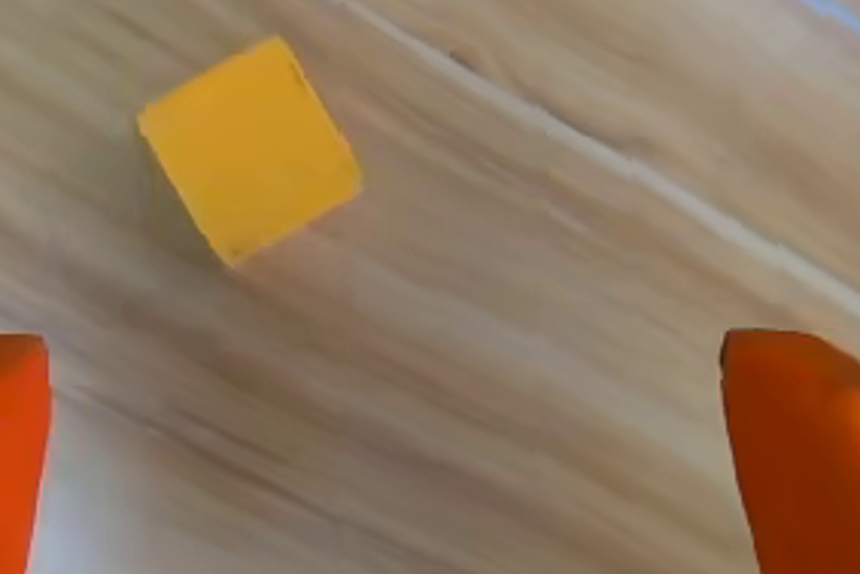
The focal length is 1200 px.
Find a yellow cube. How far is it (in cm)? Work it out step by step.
Pixel: (256, 159)
Edges: (207, 74), (298, 228)
Apparent span = sqrt((298 - 207)^2 + (228 - 74)^2) = 179 px
True span ≈ 4.0 cm
Depth = focal length * true span / apparent span = 1200 * 4.0 / 179 = 26.8 cm
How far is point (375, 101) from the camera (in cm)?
31.2
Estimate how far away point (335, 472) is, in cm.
31.0
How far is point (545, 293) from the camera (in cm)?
31.9
